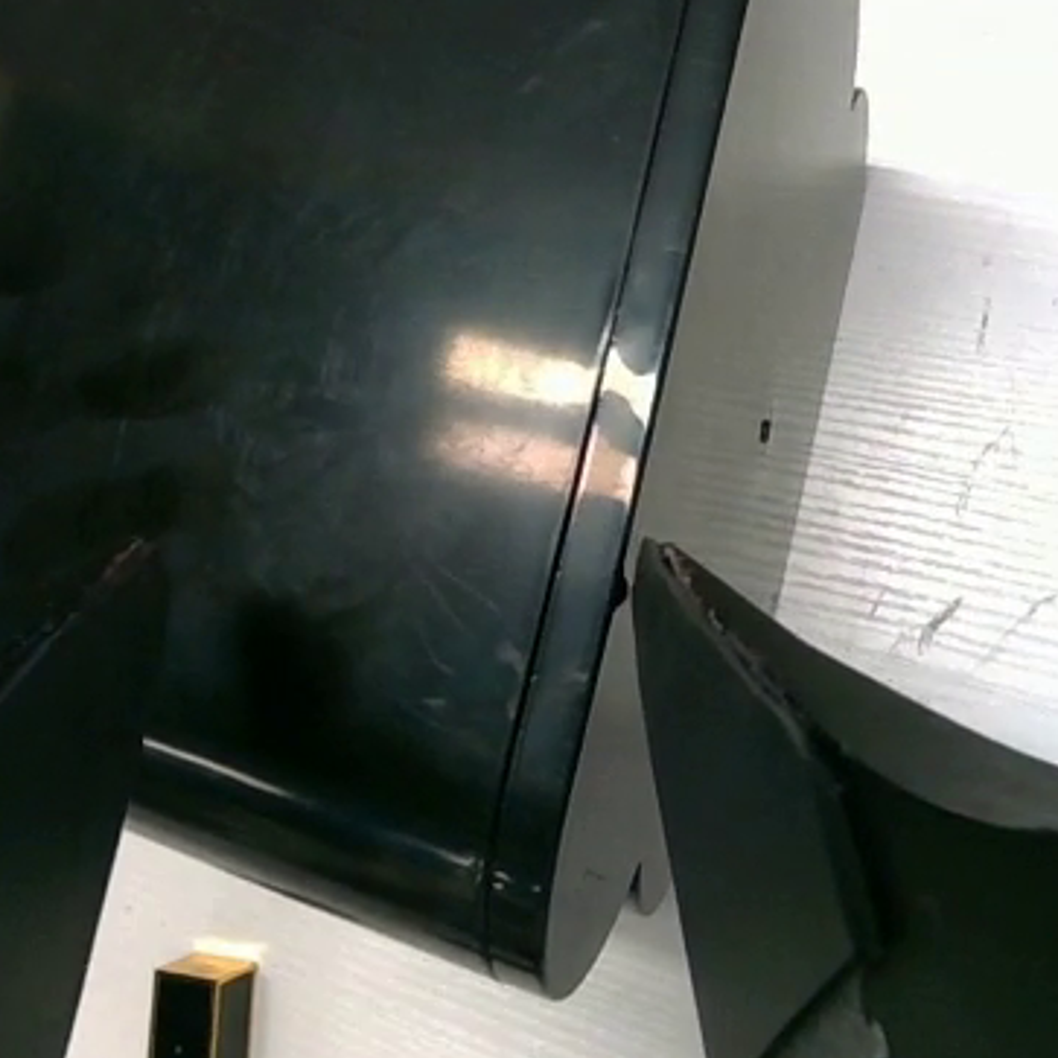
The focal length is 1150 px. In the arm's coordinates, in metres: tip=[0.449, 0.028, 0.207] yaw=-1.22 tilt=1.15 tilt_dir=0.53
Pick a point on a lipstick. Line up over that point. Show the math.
Lipstick: at (199, 1039)
Going straight down, the gripper lands at: (416, 574)
Error right in the image ~ -0.139 m
Error up in the image ~ -0.113 m
Image right, in the arm's axes = (cos(yaw), sin(yaw)) = (cos(-1.22), sin(-1.22)) = (0.344, -0.939)
Image up, in the arm's axes = (-sin(yaw), cos(yaw)) = (0.939, 0.344)
Move = error right * image right + error up * image up = -0.139 * (0.344, -0.939) + (-0.113) * (0.939, 0.344) = (-0.154, 0.092) m
Goal = tip + move = (0.449, 0.028) + (-0.154, 0.092) = (0.295, 0.120) m
Distance to move = sqrt((-0.154)**2 + 0.092**2) = 0.179 m
Lined up to begin with (within 0.02 m)? 0.179 >= 0.02, so no
